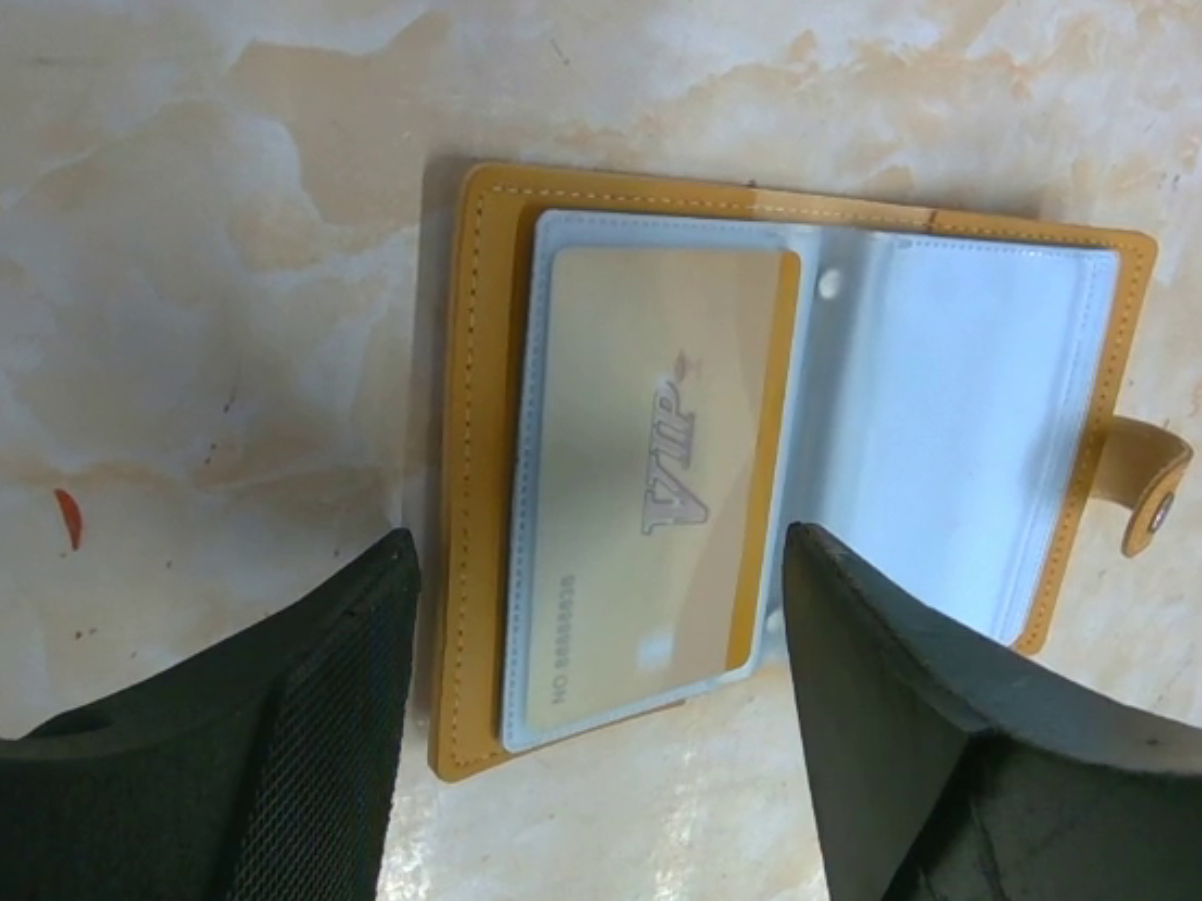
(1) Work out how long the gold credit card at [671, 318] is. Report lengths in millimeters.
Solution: 88 millimeters.
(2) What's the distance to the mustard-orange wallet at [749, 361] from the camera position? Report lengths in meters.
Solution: 0.173 meters.
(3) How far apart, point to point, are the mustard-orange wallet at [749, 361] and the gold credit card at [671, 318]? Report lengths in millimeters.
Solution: 20 millimeters.
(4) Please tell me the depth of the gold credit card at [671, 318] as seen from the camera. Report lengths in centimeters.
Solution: 16.1 centimeters.
